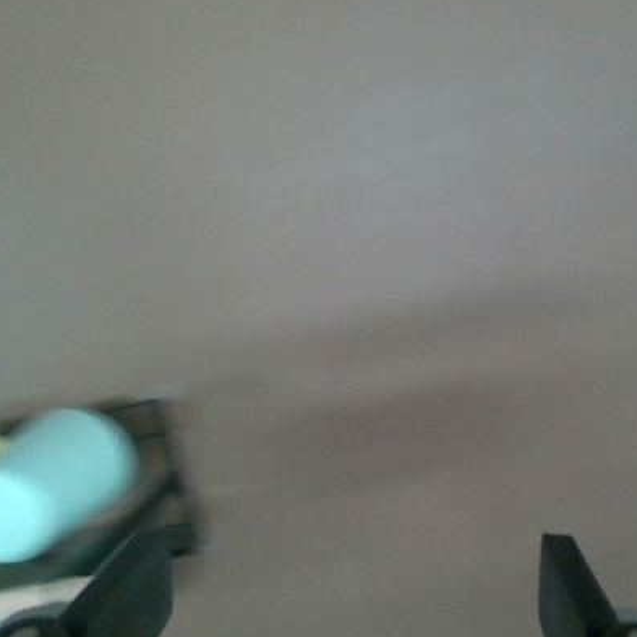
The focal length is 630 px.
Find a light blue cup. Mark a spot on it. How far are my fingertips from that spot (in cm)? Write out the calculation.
Where the fingertips would meet: at (361, 546), depth ~ 16.4 cm
Light blue cup: at (68, 462), depth ~ 39.2 cm
Forward = object depth - fingertip depth = 39.2 - 16.4 = 22.8 cm
Right of the fingertips ~ -19.9 cm
Down from the fingertips ~ 3.1 cm
Distance = sqrt(forward**2 + right**2 + down**2) = sqrt(22.8**2 + (-19.9)**2 + 3.1**2) = 30.4 cm
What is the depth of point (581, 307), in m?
0.490
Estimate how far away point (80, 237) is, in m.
0.486
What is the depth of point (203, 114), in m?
0.471
